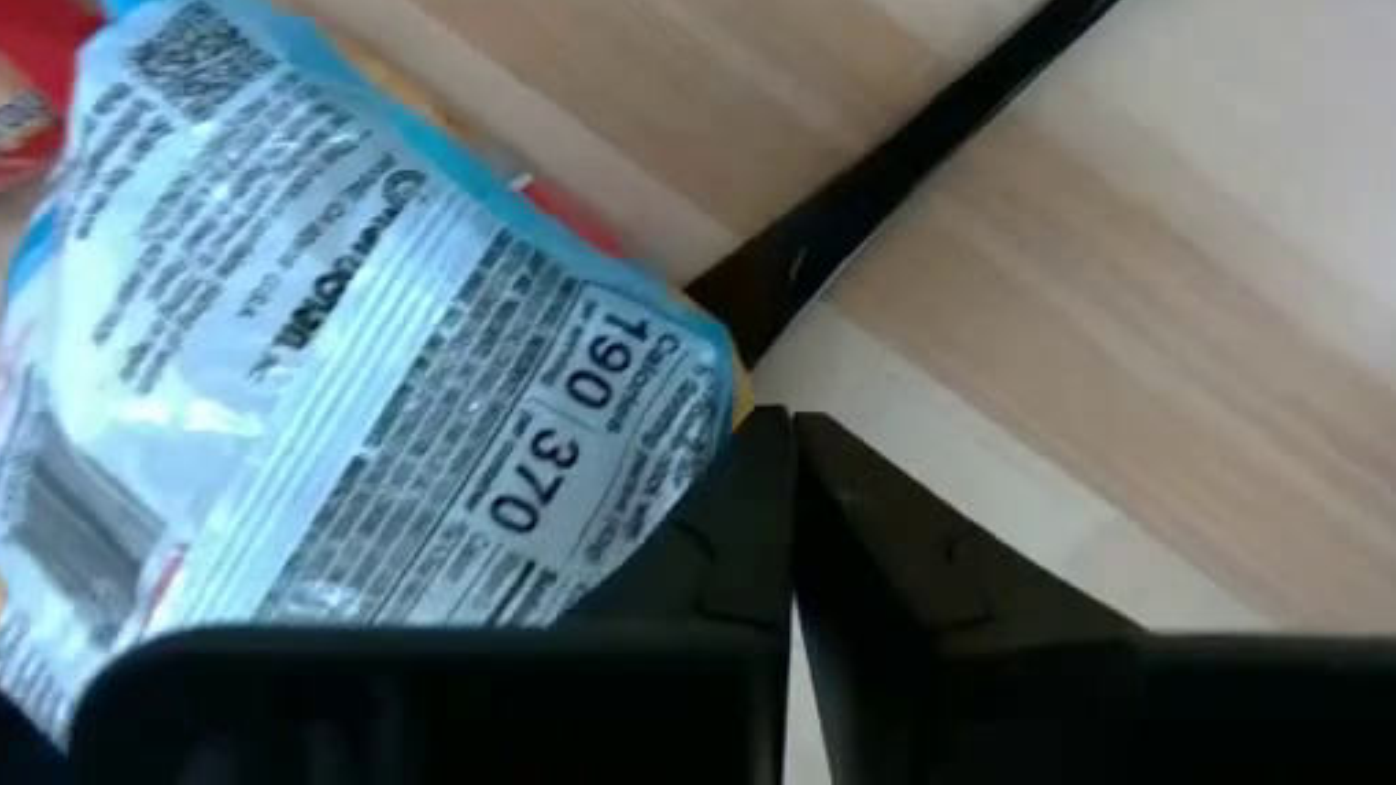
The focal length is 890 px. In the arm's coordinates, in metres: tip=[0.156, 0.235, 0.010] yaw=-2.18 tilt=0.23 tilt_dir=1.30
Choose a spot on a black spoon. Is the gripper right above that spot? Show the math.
Black spoon: at (780, 267)
Where the gripper would land: (816, 359)
Gap right in the image ≈ -0.006 m
Gap up in the image ≈ 0.014 m
Image right, in the arm's axes = (cos(yaw), sin(yaw)) = (cos(-2.18), sin(-2.18)) = (-0.572, -0.820)
Image up, in the arm's axes = (-sin(yaw), cos(yaw)) = (0.820, -0.572)
Move = gap right × image right + gap up × image up = -0.006 × (-0.572, -0.820) + 0.014 × (0.820, -0.572) = (0.015, -0.003) m
Goal = tip + move = (0.156, 0.235) + (0.015, -0.003) = (0.171, 0.232) m
Distance to move = √(0.015² + (-0.003)²) = 0.015 m
Lined up (within 0.02 m)? 0.015 < 0.02, so yes
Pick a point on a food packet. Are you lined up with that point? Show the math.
Food packet: at (355, 410)
Where the gripper would land: (816, 359)
Gap right in the image ≈ -0.047 m
Gap up in the image ≈ 0.010 m (measured parallel to the ground, though from here the point appears below the landing spot)
Image right, in the arm's axes = (cos(yaw), sin(yaw)) = (cos(-2.18), sin(-2.18)) = (-0.572, -0.820)
Image up, in the arm's axes = (-sin(yaw), cos(yaw)) = (0.820, -0.572)
Move = gap right × image right + gap up × image up = -0.047 × (-0.572, -0.820) + 0.010 × (0.820, -0.572) = (0.035, 0.033) m
Goal = tip + move = (0.156, 0.235) + (0.035, 0.033) = (0.191, 0.268) m
Distance to move = √(0.035² + 0.033²) = 0.048 m
Lined up (within 0.02 m)? 0.048 ≥ 0.02, so no
